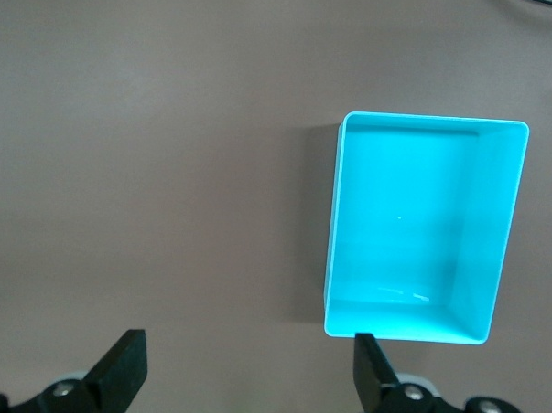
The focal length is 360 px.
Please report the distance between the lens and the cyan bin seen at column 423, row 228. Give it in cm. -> I'd say 58.6 centimetres.
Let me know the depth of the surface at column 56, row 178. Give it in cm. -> That's 58.0 centimetres.
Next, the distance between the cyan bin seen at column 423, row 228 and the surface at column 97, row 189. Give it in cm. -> approx 54.3 centimetres
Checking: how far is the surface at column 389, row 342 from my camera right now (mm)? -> I'd estimate 629 millimetres.
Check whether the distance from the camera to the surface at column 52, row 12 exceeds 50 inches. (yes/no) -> no
